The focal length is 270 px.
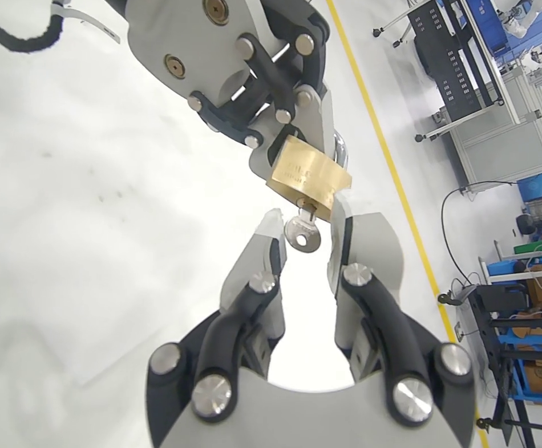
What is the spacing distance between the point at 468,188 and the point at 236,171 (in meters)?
3.19

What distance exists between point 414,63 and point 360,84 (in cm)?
156.8

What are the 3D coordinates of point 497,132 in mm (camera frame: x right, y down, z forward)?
(2216, -897, 2357)

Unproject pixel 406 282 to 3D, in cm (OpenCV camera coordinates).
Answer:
(89.3, 38.6, 172.1)

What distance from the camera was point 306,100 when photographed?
0.436 feet

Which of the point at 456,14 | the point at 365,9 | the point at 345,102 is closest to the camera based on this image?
the point at 345,102

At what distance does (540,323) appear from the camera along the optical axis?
5.185 feet

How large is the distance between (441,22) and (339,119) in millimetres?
1589

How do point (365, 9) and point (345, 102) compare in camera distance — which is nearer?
point (345, 102)

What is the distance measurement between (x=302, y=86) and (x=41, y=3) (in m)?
0.36

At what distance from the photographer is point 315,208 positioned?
0.14m

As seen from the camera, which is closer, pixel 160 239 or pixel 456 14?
pixel 160 239

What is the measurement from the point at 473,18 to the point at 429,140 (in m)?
1.08

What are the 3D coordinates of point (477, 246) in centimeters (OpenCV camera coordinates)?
(212.5, 23.8, 257.4)

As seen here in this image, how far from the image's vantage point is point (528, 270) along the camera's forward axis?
2.32 metres

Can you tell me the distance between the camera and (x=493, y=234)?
2977 mm

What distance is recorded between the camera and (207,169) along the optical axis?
1.183ft

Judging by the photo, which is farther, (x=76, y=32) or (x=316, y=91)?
(x=76, y=32)

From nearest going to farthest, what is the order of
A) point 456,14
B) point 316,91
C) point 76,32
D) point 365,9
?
point 316,91 < point 76,32 < point 456,14 < point 365,9

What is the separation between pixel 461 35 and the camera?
2061 millimetres

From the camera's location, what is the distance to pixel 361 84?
207.2cm

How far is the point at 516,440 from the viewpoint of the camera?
7.002 feet

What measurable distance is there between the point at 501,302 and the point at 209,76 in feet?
7.71
